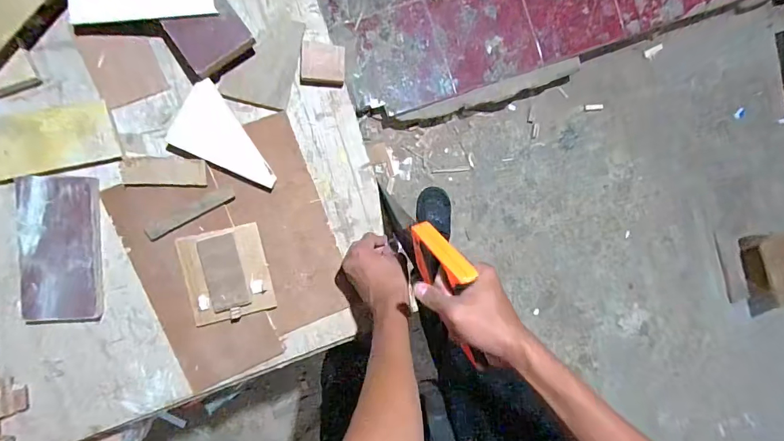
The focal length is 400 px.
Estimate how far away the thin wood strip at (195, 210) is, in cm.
57.2
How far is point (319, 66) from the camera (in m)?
0.586
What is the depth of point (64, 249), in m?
0.538
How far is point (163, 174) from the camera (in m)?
0.557
